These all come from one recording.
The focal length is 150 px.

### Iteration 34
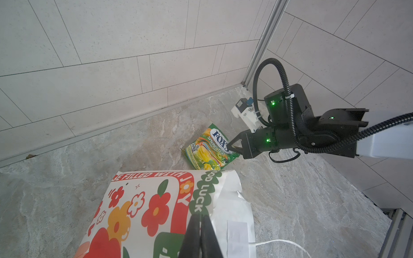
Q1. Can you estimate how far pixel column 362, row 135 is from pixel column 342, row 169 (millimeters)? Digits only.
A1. 522

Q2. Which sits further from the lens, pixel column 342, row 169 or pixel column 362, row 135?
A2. pixel column 342, row 169

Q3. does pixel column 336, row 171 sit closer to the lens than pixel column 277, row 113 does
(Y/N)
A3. N

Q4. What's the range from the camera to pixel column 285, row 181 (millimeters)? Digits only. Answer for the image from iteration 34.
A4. 503

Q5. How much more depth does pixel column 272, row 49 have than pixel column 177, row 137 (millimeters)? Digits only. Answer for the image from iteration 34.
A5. 183


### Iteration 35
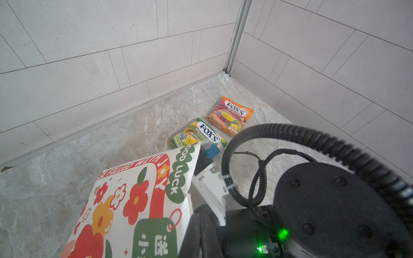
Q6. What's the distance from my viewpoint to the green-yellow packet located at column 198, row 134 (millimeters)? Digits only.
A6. 491

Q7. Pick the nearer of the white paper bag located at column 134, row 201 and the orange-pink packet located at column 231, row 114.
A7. white paper bag

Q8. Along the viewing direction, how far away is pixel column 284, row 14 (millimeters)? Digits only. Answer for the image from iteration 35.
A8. 587

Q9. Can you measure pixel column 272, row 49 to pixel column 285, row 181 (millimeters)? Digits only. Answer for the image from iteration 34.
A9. 531

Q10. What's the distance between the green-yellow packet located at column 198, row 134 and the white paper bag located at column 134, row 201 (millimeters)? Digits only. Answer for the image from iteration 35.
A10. 322

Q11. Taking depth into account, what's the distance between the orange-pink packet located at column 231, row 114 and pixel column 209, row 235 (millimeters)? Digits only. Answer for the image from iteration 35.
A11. 513

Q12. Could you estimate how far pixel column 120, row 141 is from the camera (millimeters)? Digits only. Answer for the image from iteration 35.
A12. 454

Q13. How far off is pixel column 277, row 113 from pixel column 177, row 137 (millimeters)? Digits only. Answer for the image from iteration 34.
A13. 324

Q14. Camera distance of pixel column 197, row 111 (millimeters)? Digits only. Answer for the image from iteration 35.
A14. 591

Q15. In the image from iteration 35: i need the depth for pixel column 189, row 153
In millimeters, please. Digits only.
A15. 173

